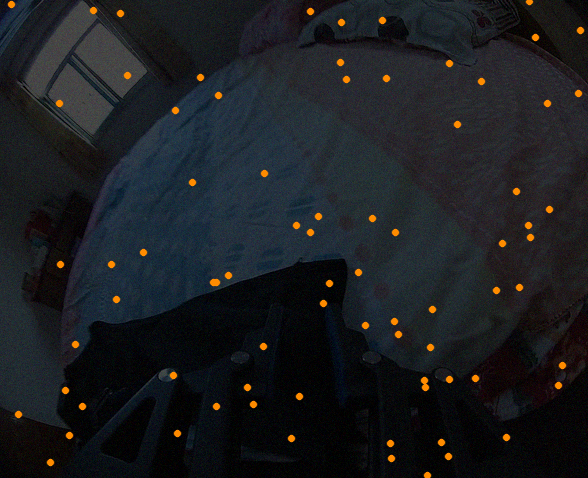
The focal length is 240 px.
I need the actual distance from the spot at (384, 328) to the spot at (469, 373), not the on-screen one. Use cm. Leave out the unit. 7.2
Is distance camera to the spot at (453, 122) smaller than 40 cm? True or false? true
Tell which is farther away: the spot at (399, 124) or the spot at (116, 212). spot at (116, 212)
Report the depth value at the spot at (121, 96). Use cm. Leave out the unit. 156.7
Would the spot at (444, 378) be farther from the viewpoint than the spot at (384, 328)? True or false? false
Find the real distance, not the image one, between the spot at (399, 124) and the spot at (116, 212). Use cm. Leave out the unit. 91.3
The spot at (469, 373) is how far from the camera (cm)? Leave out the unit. 10.4
